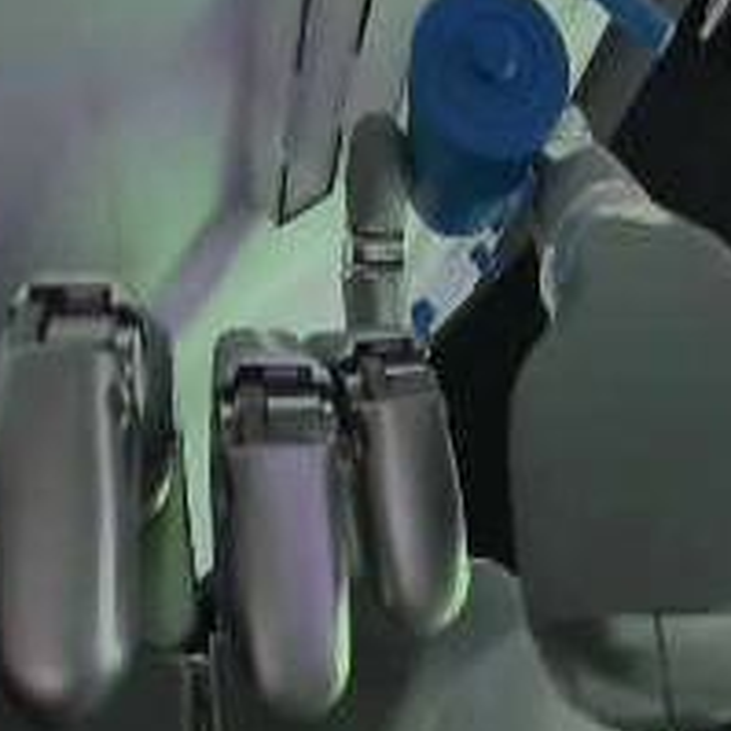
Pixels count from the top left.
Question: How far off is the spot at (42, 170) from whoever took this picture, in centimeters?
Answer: 7.5

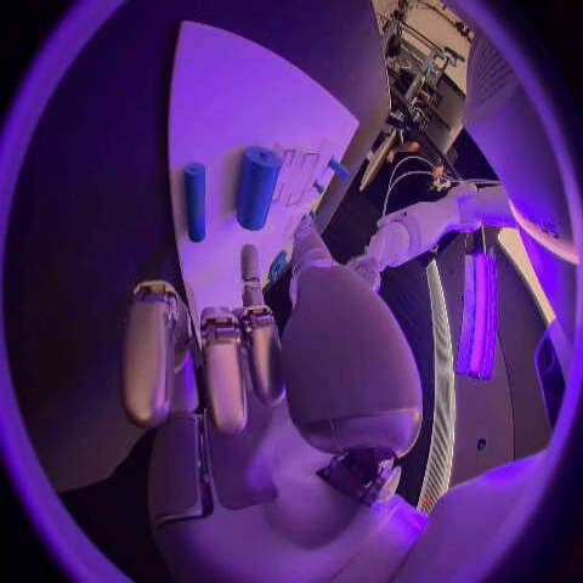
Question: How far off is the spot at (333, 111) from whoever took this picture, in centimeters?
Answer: 17.2

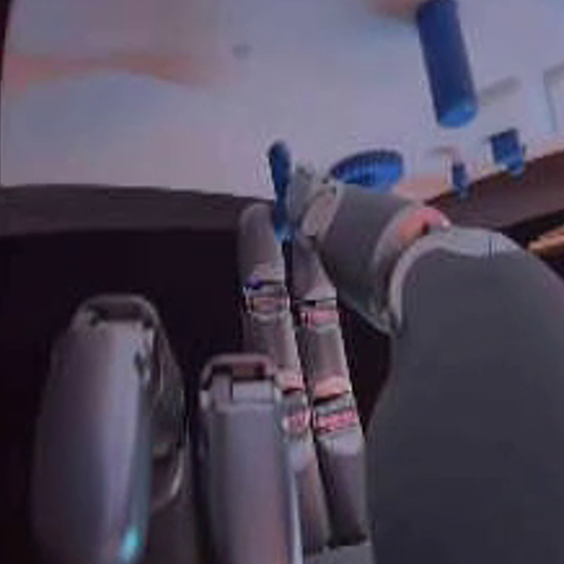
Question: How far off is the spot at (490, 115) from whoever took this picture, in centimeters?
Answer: 19.4

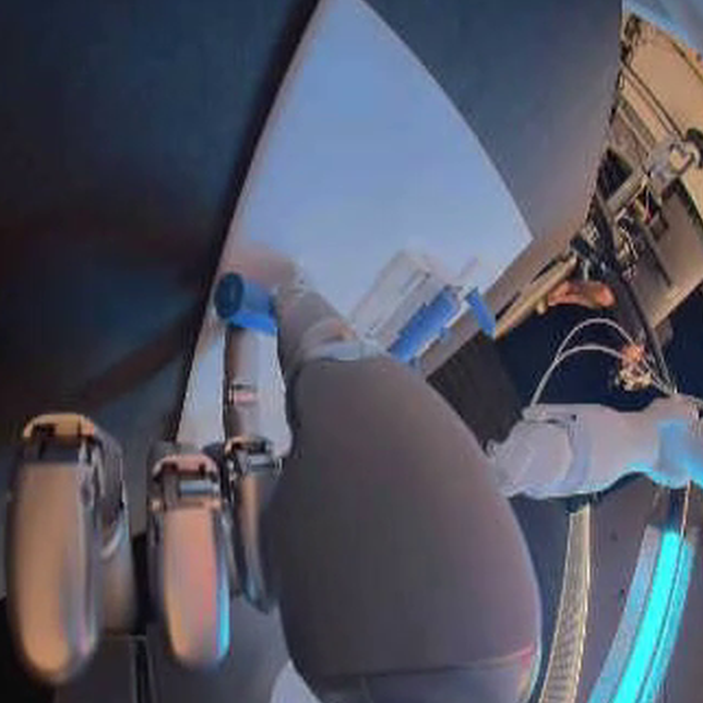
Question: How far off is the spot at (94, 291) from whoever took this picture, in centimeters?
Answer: 7.2

